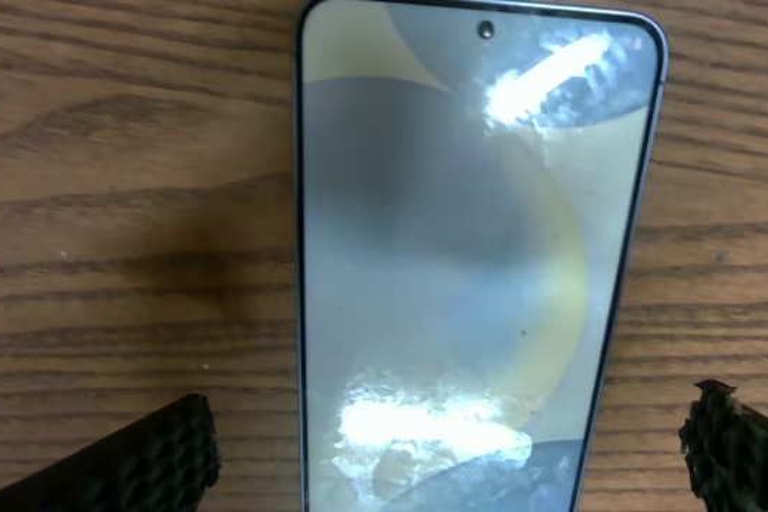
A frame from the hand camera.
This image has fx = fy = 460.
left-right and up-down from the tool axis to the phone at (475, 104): right by 0.9 cm; up by 5.9 cm
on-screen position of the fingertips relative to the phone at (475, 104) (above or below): below
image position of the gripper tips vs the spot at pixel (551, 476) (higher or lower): higher
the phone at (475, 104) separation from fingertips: 6.6 cm
